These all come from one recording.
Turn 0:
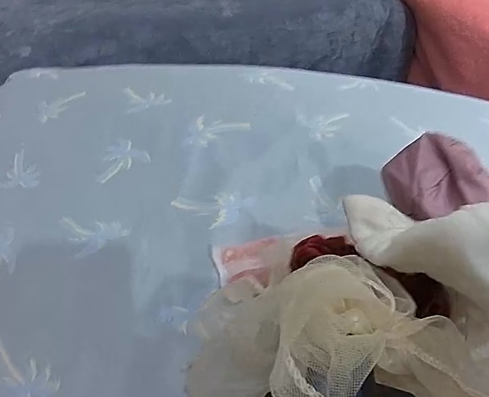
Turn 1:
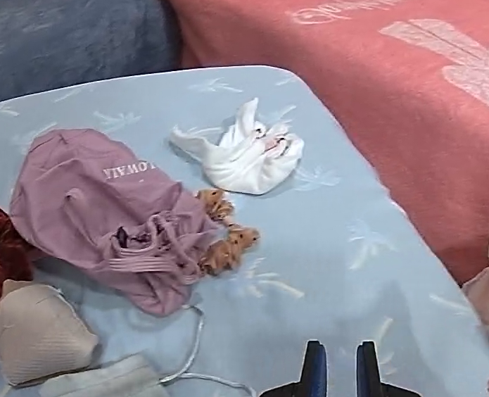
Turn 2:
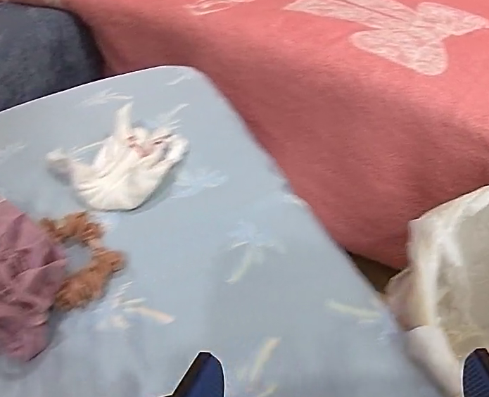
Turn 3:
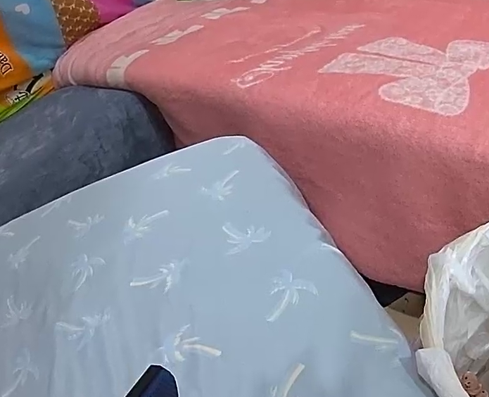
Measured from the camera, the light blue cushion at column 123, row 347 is 0.329 metres away.
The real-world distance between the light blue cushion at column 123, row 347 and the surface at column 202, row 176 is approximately 0.231 metres.
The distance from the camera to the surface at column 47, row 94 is 1.077 metres.
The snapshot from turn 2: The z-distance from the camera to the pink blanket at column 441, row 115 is 0.366 metres.
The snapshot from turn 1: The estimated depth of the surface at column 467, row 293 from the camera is 0.355 metres.
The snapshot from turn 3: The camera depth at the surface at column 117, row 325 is 0.350 metres.
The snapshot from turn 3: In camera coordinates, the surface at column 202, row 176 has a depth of 0.503 metres.
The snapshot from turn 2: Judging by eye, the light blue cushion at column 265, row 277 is 0.272 metres from the camera.
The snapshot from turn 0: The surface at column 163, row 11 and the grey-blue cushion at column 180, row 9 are 0.025 metres apart.
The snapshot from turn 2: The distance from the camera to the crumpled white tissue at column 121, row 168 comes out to 0.327 metres.
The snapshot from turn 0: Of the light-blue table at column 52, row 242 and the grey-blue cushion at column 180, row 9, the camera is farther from the grey-blue cushion.
